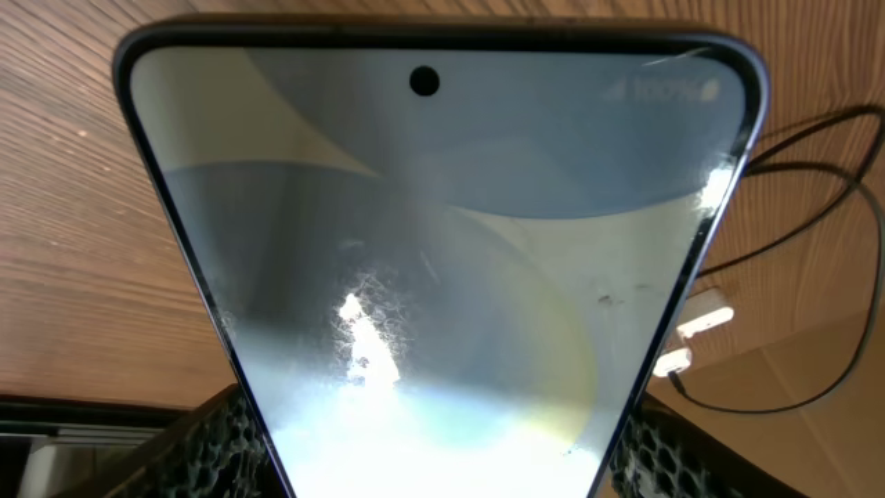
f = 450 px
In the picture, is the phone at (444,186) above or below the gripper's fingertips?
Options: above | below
above
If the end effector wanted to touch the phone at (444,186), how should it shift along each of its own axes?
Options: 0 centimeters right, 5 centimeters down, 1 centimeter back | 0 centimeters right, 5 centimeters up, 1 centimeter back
0 centimeters right, 5 centimeters up, 1 centimeter back
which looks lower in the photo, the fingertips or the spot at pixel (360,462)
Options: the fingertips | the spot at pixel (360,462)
the spot at pixel (360,462)
